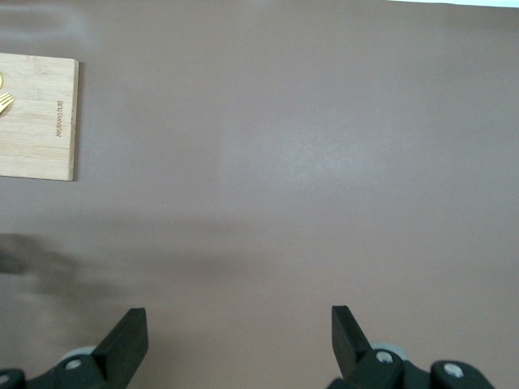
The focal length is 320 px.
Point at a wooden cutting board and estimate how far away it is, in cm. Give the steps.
Location: (38, 121)
Edges: (33, 178), (39, 57)
Span in the image = √((39 − 33)² + (178 − 57)²) = 121 px
True span ≈ 23.5 cm
Depth = focal length × true span ÷ span in the image = 320 × 23.5 ÷ 121 = 62.1 cm
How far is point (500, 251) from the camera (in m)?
0.632
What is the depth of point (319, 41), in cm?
61.4
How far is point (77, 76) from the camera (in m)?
0.613
